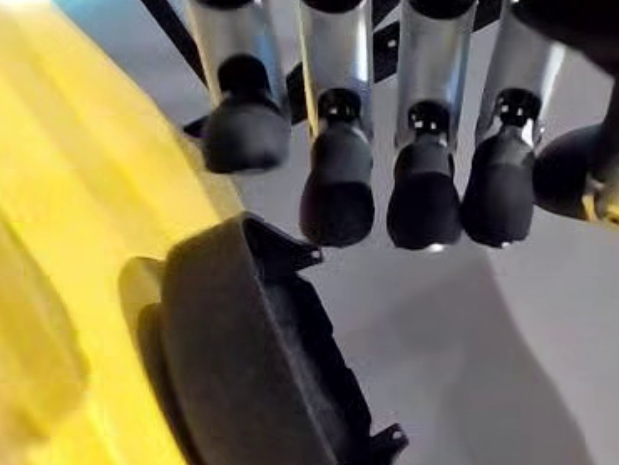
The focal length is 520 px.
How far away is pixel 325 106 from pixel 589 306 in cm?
78.5

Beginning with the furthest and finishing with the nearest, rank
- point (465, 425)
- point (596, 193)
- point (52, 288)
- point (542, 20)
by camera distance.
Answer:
point (465, 425) > point (52, 288) > point (596, 193) > point (542, 20)

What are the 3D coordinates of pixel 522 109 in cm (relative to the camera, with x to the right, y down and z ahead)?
(4.9, -2.8, 11.9)

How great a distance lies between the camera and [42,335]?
4.87 inches

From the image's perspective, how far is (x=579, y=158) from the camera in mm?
102

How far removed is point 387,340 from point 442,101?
27.53 inches

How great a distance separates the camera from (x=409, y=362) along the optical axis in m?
0.784

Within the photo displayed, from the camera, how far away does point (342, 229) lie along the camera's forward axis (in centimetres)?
12.4

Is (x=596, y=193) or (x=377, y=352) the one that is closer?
(x=596, y=193)

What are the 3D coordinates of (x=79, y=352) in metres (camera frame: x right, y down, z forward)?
(-0.055, 0.029, 0.134)

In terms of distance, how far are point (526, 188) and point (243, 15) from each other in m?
0.070

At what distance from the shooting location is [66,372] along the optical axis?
12.4 cm

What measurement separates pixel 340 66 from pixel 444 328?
71.2cm

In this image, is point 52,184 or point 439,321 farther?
point 439,321

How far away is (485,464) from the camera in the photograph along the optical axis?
2.446 ft

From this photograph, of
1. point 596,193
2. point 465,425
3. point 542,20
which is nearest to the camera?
point 542,20

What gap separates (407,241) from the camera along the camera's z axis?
0.400 feet

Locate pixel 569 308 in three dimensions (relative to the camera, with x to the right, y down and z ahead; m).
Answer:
(0.408, 0.119, 0.776)

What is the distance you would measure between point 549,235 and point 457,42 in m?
0.767

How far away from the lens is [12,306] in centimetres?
12.0

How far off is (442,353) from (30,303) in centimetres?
72.7

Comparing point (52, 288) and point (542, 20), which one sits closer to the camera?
point (542, 20)

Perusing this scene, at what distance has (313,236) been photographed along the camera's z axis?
0.416 feet
